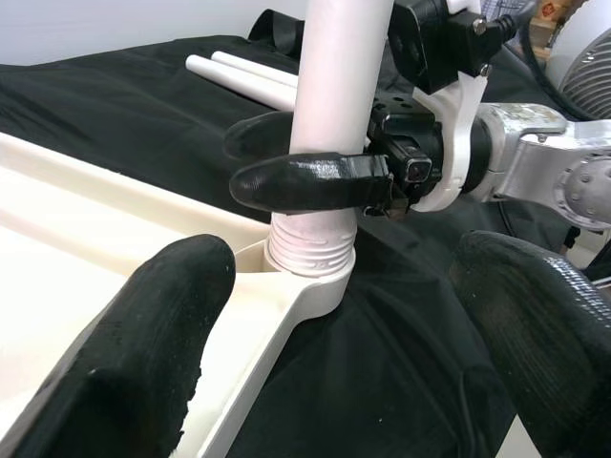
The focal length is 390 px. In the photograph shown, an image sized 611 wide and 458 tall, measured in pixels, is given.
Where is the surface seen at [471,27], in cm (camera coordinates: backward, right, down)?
(-15.6, 6.5, -8.2)

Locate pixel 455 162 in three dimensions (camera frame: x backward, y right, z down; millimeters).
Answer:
(-195, 73, -34)

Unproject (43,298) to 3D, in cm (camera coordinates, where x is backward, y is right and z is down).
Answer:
(-21.9, -15.4, 4.0)

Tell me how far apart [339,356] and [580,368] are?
0.186 m

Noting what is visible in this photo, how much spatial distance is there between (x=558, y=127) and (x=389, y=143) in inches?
3.83

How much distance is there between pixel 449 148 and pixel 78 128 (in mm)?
330

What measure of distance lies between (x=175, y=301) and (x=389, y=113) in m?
0.154

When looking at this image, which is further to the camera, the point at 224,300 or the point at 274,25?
the point at 274,25

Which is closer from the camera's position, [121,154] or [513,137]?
[513,137]

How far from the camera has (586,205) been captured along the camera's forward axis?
20.8 centimetres

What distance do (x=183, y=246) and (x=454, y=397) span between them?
0.203m

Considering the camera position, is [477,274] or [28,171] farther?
[28,171]

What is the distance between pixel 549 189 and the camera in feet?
0.705

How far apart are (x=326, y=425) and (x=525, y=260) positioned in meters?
0.164

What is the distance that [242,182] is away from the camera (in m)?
0.171

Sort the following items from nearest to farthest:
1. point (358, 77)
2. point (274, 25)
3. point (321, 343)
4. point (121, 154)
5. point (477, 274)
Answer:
point (477, 274) → point (358, 77) → point (321, 343) → point (121, 154) → point (274, 25)

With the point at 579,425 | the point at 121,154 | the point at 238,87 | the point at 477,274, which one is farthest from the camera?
the point at 238,87

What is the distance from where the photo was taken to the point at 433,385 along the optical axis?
0.748ft

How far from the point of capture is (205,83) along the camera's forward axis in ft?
1.563

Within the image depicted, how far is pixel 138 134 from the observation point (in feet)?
1.185

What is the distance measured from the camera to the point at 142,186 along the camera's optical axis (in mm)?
258

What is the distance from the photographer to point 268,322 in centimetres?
20.9

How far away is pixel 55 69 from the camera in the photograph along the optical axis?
41.8 centimetres
